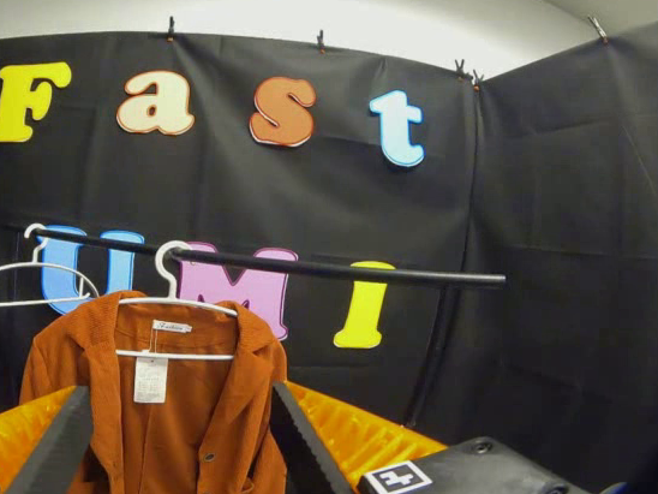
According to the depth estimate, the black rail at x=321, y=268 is 445 millimeters from the camera.
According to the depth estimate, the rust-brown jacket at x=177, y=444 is 534 millimeters from the camera.
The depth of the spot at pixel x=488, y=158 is 1306 millimeters.
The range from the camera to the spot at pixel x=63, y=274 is 882 millimeters.
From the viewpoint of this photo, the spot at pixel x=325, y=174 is 1127 millimeters away.
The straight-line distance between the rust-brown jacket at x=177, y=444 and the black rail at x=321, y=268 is 421 millimeters.
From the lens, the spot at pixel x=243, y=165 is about 1049 millimeters away.
